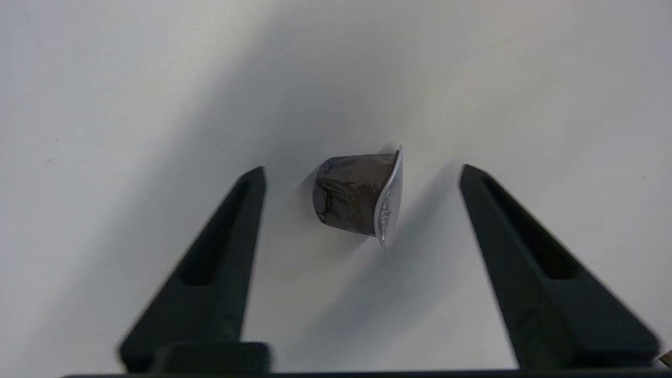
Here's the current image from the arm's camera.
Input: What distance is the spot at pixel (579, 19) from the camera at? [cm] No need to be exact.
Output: Its depth is about 12 cm.
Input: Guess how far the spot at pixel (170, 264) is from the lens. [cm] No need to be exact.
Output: Estimated at 14 cm.
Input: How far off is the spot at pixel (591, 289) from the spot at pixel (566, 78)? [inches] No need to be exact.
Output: Around 3 in.
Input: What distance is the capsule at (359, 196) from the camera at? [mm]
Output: 105 mm from the camera.
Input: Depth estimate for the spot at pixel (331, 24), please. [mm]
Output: About 108 mm from the camera.
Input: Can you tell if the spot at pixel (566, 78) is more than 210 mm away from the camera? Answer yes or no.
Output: No.
